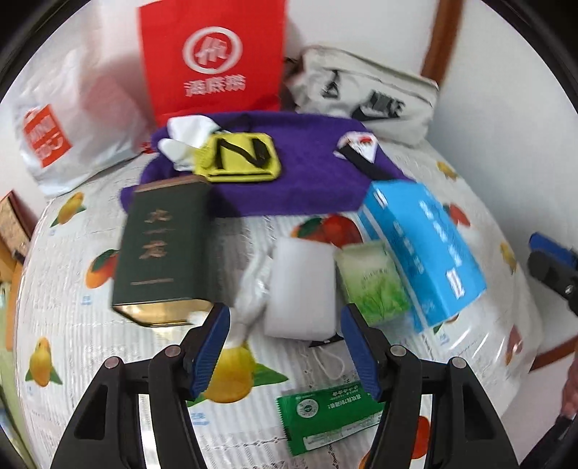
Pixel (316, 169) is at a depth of 29.3 cm.
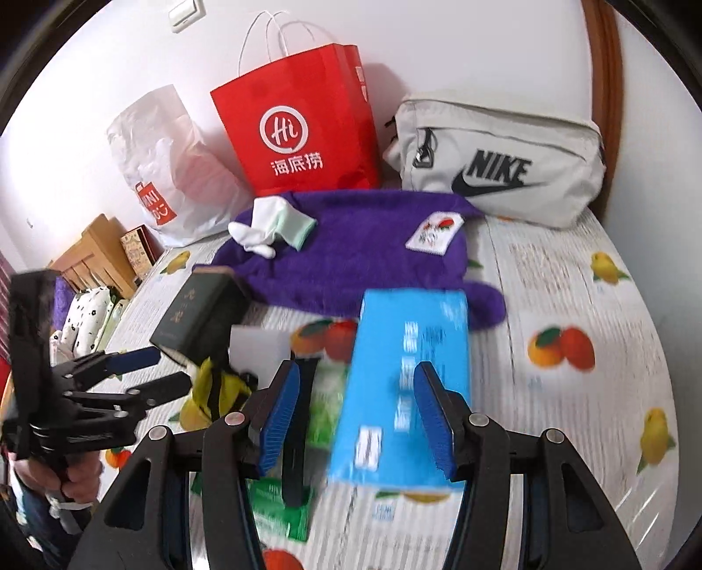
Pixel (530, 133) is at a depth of 26.4 cm.
